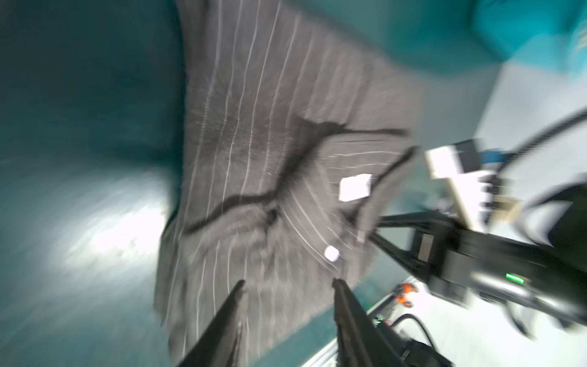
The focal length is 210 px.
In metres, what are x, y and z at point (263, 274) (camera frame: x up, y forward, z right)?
(-0.070, 0.159, -0.022)

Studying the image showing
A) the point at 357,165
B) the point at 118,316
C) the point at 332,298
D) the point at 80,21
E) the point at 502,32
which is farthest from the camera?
the point at 502,32

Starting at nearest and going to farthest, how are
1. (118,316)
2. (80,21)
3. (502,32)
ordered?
(80,21) < (118,316) < (502,32)

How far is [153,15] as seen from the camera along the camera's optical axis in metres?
0.093

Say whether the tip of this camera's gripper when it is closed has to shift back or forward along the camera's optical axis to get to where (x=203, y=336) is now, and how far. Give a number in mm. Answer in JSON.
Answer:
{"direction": "back", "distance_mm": 29}

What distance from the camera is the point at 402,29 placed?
0.642ft

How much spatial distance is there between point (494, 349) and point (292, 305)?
709 mm

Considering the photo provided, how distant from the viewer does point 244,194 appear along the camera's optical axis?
0.142 meters

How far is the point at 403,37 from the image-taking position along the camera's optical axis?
200mm

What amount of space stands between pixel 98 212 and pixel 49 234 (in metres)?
0.019

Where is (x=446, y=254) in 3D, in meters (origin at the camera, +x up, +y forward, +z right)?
(-0.070, 0.200, 0.151)

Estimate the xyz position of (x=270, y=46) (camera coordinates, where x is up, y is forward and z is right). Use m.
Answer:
(0.074, 0.123, -0.012)

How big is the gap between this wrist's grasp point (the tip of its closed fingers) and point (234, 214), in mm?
66

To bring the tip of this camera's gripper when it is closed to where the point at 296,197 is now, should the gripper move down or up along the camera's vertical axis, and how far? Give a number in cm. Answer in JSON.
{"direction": "up", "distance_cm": 3.8}

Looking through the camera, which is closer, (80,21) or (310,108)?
(80,21)

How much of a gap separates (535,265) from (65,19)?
0.341 meters

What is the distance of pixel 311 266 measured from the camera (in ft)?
0.613

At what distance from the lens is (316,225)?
173 millimetres

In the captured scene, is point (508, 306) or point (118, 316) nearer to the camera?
point (118, 316)

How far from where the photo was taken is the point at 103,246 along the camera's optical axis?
111 millimetres

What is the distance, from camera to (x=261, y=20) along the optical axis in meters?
0.117

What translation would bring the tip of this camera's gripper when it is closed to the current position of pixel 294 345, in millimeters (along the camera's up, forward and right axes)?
(-165, 189, 5)

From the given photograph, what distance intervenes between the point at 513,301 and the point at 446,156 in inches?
5.27

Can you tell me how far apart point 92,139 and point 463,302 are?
0.956 feet

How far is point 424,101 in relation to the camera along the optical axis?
269 millimetres

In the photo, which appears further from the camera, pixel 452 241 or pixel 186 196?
pixel 452 241

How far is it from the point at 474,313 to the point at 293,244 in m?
0.694
